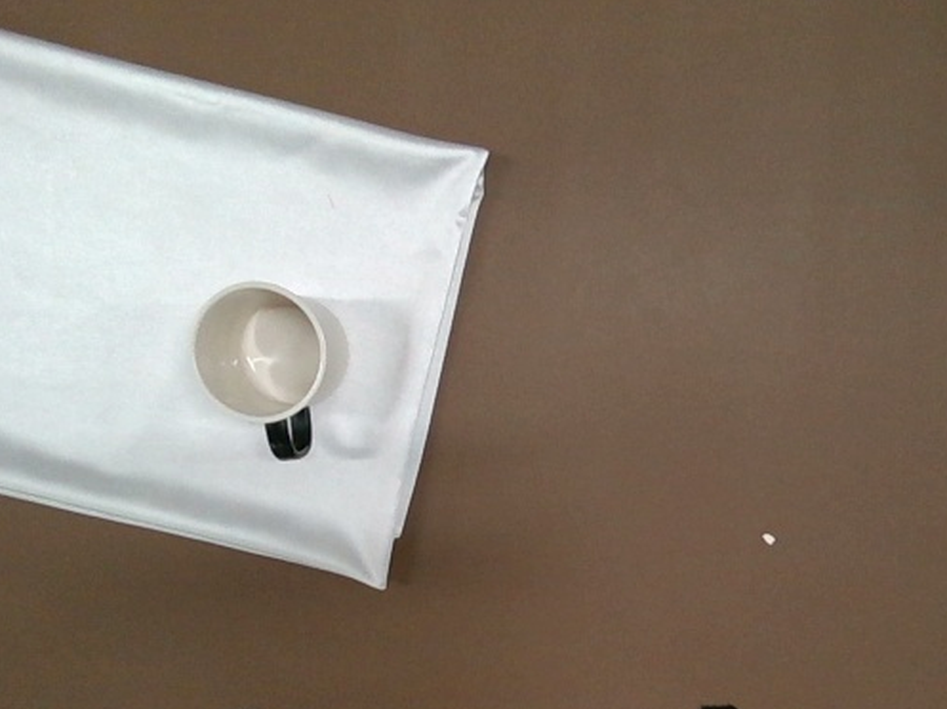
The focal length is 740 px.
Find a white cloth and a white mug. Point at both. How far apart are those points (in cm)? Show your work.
White cloth: pixel (100, 191), depth ~ 56.5 cm
White mug: pixel (269, 344), depth ~ 58.2 cm
Difference in the image plane ~ 17.2 cm
Depth difference = 58.2 - 56.5 = 1.7 cm
Straight-line distance = sqrt(difference in the image plane**2 + depth difference**2) = sqrt(17.2**2 + 1.7**2) = 17.3 cm
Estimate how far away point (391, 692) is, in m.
0.62
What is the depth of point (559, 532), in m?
0.60
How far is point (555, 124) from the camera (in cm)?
56.3
